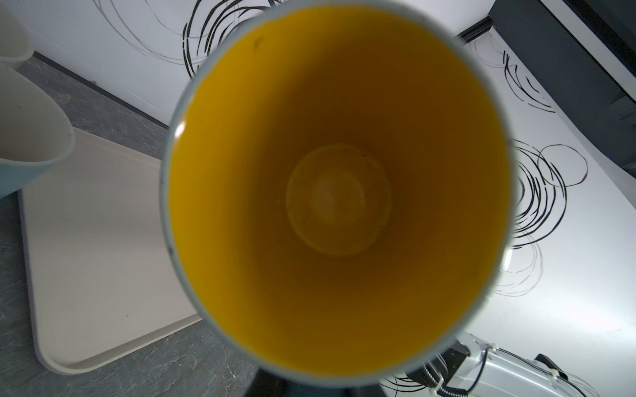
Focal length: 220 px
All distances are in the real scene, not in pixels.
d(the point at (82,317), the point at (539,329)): 0.924 m.
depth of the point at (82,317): 0.218 m.
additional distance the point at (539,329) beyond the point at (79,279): 0.358 m.
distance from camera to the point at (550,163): 0.635 m.
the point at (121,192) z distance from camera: 0.316 m.
